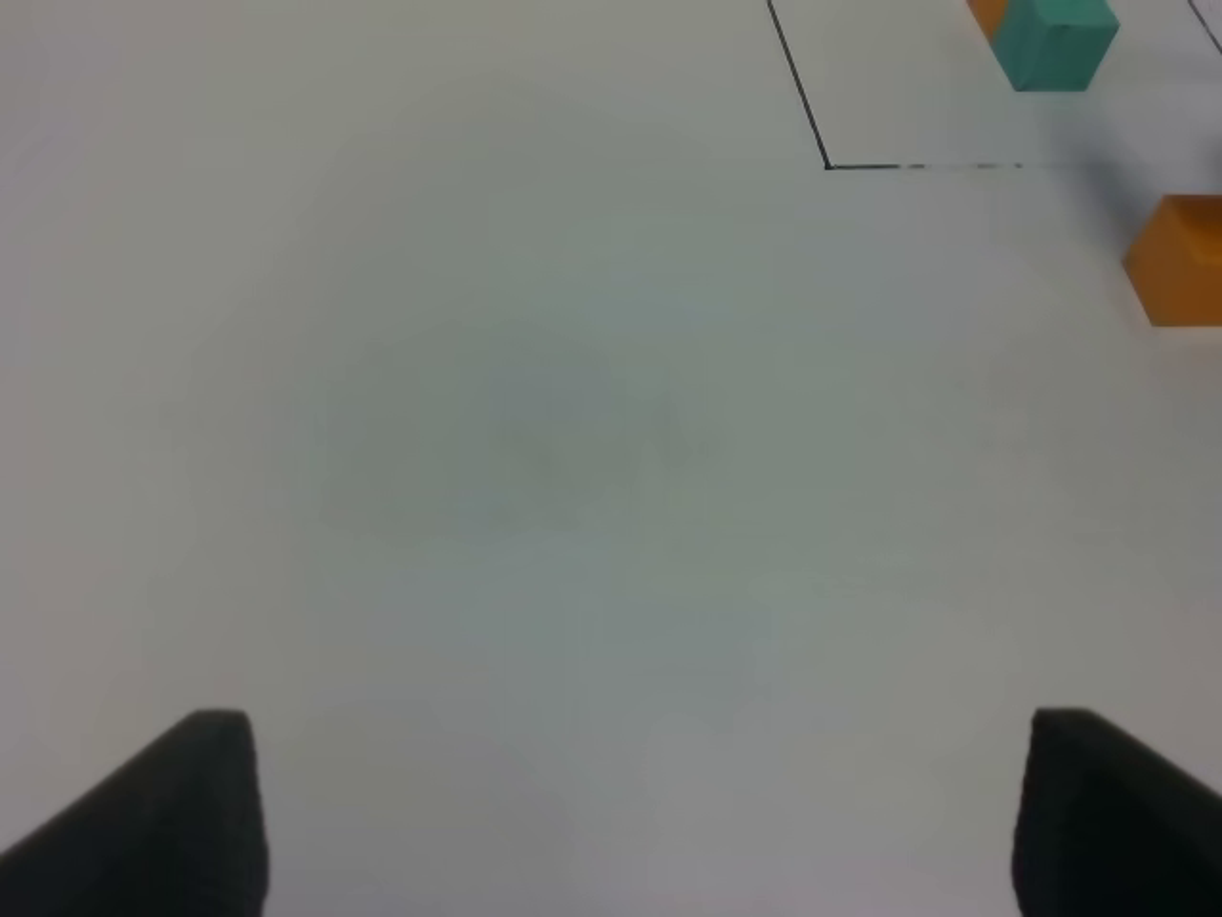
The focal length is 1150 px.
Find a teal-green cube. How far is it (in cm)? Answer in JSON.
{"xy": [1051, 42], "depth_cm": 55.1}
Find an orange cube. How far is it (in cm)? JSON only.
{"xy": [1173, 262], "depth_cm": 48.1}
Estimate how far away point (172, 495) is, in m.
0.395
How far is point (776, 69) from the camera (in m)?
0.561
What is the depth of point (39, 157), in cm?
47.4
